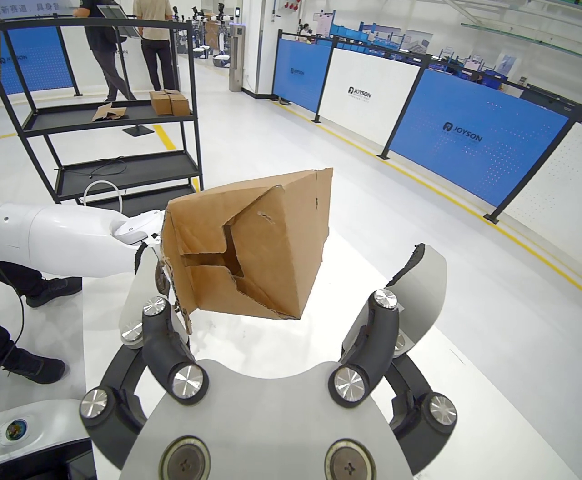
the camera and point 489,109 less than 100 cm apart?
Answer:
No
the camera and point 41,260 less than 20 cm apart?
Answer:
No
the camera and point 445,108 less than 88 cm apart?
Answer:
No
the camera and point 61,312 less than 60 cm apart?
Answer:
No
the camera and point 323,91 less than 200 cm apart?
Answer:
No
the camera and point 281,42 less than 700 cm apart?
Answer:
Yes
